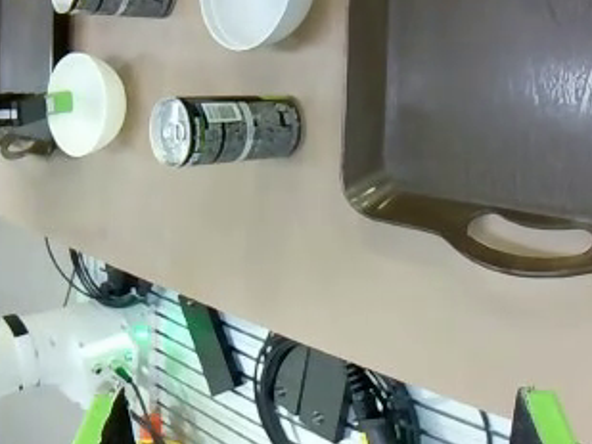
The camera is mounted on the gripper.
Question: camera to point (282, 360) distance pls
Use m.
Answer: Measured from the camera, point (282, 360) is 0.816 meters away.

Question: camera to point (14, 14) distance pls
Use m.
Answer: Measured from the camera, point (14, 14) is 0.965 meters away.

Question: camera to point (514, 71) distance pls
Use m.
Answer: Measured from the camera, point (514, 71) is 0.412 meters away.

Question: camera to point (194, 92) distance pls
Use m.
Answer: Measured from the camera, point (194, 92) is 0.660 meters away.

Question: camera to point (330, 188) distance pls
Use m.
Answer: Measured from the camera, point (330, 188) is 0.544 meters away.

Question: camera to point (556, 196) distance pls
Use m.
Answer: Measured from the camera, point (556, 196) is 0.404 meters away.

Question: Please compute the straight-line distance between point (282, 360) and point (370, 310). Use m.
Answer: The distance from point (282, 360) to point (370, 310) is 0.312 meters.

